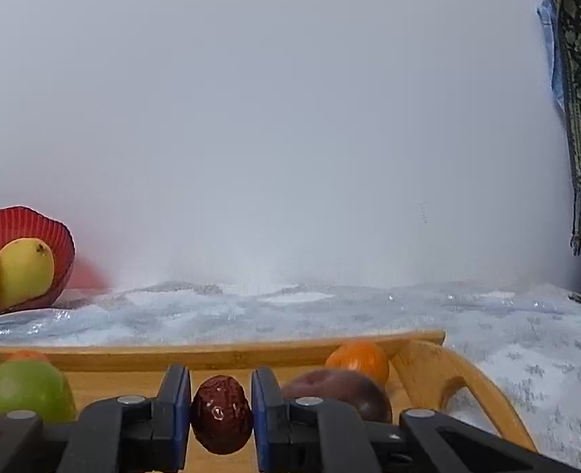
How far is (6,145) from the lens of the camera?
2.237 feet

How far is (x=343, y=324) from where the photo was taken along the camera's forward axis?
481 mm

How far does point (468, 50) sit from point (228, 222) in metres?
0.420

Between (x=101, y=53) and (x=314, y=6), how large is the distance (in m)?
0.306

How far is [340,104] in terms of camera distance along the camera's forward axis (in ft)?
2.203

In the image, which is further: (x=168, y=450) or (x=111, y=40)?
(x=111, y=40)

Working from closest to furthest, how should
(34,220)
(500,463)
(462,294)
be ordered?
(500,463)
(462,294)
(34,220)

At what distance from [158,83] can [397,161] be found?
1.132 ft

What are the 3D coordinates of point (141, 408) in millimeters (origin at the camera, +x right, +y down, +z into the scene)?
(-30, 35, 97)

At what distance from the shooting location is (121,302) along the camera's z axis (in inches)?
23.52

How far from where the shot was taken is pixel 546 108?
0.665 meters

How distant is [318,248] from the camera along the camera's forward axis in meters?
0.710

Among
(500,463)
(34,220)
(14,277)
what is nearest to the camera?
(500,463)

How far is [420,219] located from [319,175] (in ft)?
0.505

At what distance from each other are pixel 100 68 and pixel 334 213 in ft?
1.275

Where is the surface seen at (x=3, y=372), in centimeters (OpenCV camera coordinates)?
(-15.8, 7.5, 24.3)

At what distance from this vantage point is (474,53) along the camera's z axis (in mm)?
654

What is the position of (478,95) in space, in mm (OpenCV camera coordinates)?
(268, -197, 665)

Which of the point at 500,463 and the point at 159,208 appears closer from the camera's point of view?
the point at 500,463

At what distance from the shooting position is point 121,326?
487 millimetres

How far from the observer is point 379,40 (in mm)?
654

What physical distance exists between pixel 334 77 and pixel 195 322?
37.5 centimetres
